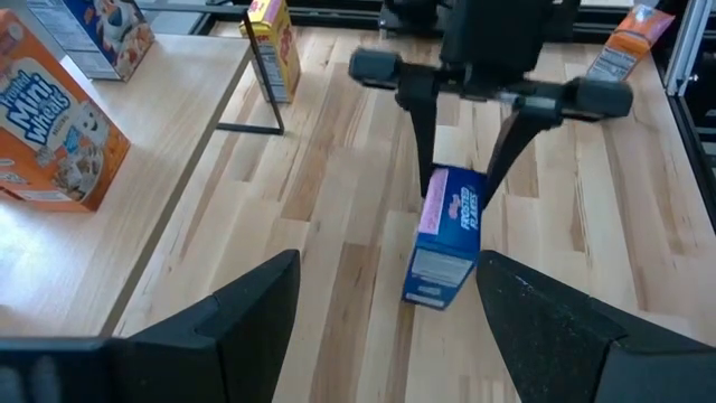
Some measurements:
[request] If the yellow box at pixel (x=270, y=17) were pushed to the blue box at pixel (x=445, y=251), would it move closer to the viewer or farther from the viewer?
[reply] closer
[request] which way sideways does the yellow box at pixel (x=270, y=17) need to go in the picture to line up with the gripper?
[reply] right
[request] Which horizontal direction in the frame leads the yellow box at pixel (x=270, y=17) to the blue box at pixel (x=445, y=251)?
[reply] right
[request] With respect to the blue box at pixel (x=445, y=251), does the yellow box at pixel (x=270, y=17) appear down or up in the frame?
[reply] up
